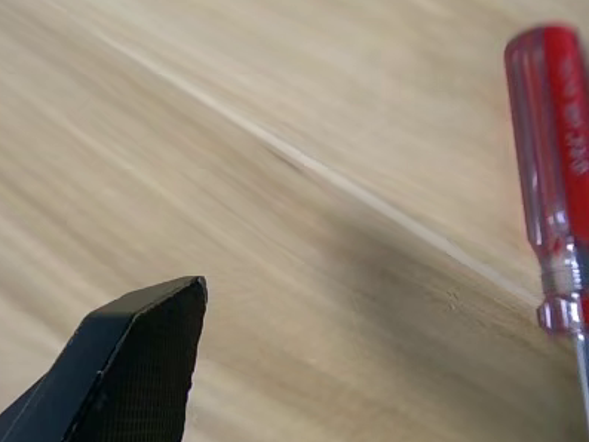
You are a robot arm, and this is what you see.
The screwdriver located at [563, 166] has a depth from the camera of 15.2 centimetres.
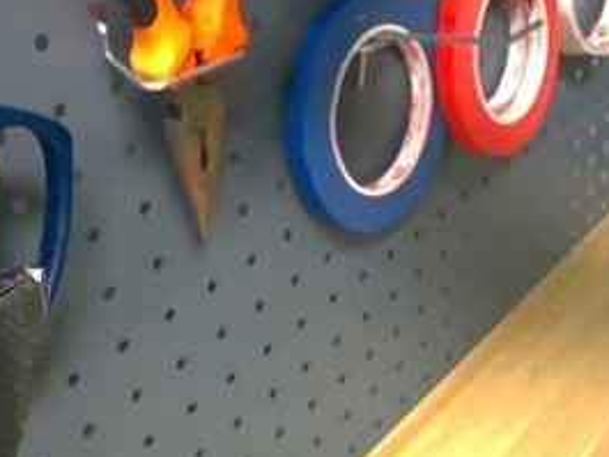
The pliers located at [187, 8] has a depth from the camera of 29.1 centimetres.
